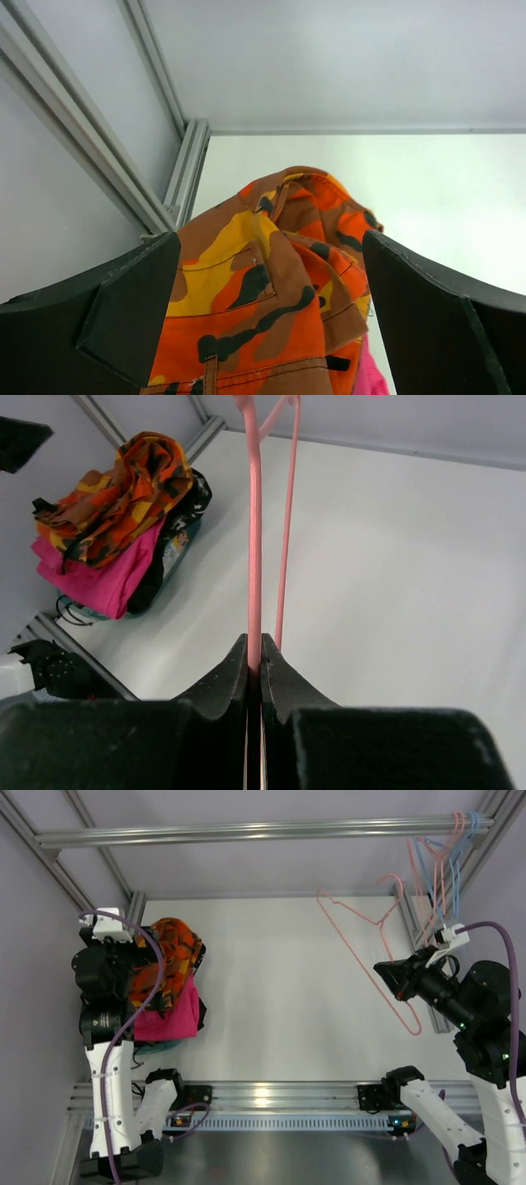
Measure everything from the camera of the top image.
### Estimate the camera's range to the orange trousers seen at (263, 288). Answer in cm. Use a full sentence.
The estimated depth of the orange trousers seen at (263, 288) from the camera is 27.8 centimeters.

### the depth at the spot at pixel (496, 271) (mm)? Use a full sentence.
Relative to the camera, the spot at pixel (496, 271) sits at a depth of 483 millimeters.

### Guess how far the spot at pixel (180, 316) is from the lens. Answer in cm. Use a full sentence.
The depth of the spot at pixel (180, 316) is 27.5 centimeters.

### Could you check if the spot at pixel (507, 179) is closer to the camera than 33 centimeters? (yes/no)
No

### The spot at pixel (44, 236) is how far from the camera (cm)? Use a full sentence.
In this image, the depth of the spot at pixel (44, 236) is roughly 33.2 centimeters.

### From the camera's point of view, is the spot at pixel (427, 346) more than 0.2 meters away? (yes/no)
No

